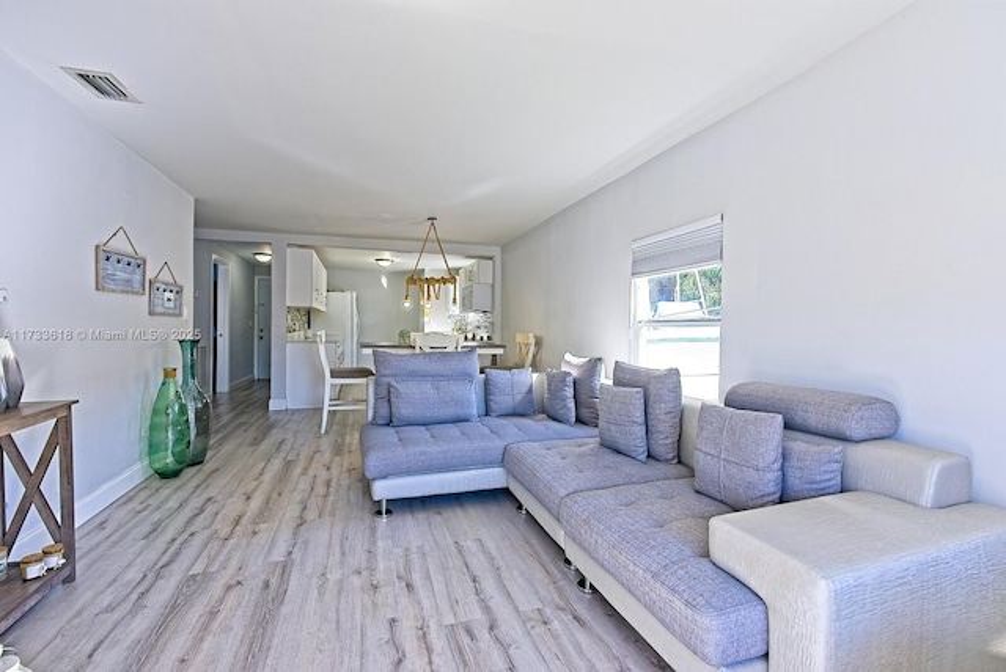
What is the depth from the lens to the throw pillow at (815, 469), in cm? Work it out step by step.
Edges: (792, 436), (792, 501)
Actual size parallel to the image plane ≈ 24.3 cm
Size in the image = 501 - 436 = 65 px
Focal length ≈ 450 px
Distance from the camera = focal length * actual size / size in the image = 450 * 24.3 / 65 = 168.2 cm
